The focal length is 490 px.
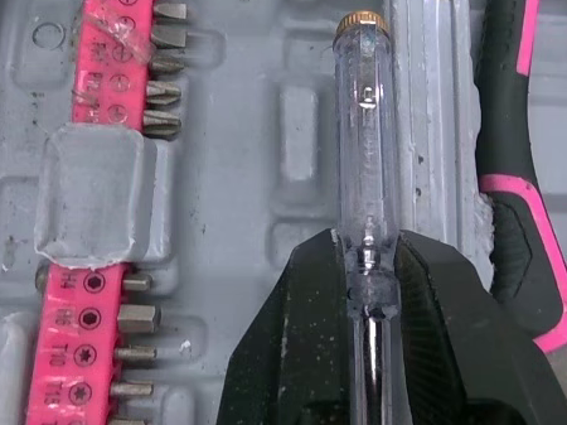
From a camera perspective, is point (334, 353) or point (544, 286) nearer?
point (334, 353)

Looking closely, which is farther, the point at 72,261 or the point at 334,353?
the point at 72,261

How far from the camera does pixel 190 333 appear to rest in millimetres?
115

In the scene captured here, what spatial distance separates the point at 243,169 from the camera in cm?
12.2

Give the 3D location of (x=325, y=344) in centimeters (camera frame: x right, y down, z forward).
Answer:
(0.5, 1.7, 6.3)

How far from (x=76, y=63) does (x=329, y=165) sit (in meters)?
0.063

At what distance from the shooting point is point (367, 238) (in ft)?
0.315

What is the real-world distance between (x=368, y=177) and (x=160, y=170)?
48 mm

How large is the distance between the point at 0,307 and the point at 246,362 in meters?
0.076

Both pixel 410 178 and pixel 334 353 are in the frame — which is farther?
pixel 410 178

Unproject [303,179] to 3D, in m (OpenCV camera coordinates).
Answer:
(0.005, -0.008, 0.120)

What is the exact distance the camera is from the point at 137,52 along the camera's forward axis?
119 millimetres

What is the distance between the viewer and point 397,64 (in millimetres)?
115

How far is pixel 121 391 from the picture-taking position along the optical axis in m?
0.108

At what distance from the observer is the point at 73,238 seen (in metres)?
0.109

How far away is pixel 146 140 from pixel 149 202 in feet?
0.046

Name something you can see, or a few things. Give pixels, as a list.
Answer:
- clear-handled screwdriver [360, 128]

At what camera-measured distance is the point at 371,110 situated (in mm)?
105
